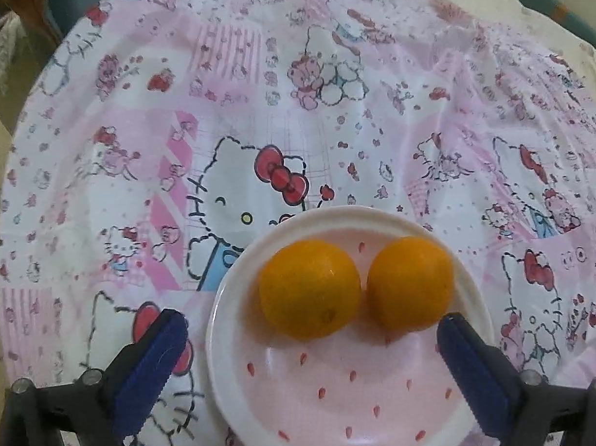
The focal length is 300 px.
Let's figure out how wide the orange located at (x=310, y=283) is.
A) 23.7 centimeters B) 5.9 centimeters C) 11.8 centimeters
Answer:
B)
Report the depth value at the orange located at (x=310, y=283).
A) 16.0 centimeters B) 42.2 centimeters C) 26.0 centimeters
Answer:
A)
